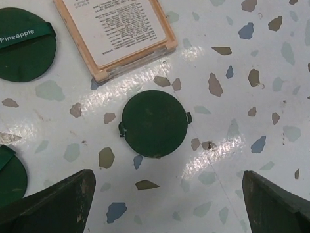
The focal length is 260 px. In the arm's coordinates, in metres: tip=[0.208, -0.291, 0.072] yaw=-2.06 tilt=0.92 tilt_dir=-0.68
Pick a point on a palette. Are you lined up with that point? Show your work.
Palette: pixel (114, 25)
Where the gripper would land, going straight down: (153, 170)
Offset right in the image ≈ -0.032 m
Offset up in the image ≈ 0.109 m
Image right, in the arm's axes = (cos(yaw), sin(yaw)) = (cos(-2.06), sin(-2.06)) = (-0.470, -0.883)
Image up, in the arm's axes = (-sin(yaw), cos(yaw)) = (0.883, -0.470)
Move = offset right × image right + offset up × image up = -0.032 × (-0.470, -0.883) + 0.109 × (0.883, -0.470) = (0.111, -0.023) m
Goal = tip + move = (0.208, -0.291) + (0.111, -0.023) = (0.319, -0.314) m
Distance to move = √(0.111² + (-0.023)²) = 0.113 m
Lined up (within 0.02 m)? 0.113 ≥ 0.02, so no
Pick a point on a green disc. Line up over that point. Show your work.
Green disc: pixel (155, 124)
Where the gripper would land, going straight down: (153, 170)
Offset right in the image ≈ 0.001 m
Offset up in the image ≈ 0.037 m
Image right, in the arm's axes = (cos(yaw), sin(yaw)) = (cos(-2.06), sin(-2.06)) = (-0.470, -0.883)
Image up, in the arm's axes = (-sin(yaw), cos(yaw)) = (0.883, -0.470)
Move = offset right × image right + offset up × image up = 0.001 × (-0.470, -0.883) + 0.037 × (0.883, -0.470) = (0.032, -0.018) m
Goal = tip + move = (0.208, -0.291) + (0.032, -0.018) = (0.240, -0.309) m
Distance to move = √(0.032² + (-0.018)²) = 0.037 m
Lined up already (within 0.02 m)? 0.037 ≥ 0.02, so no
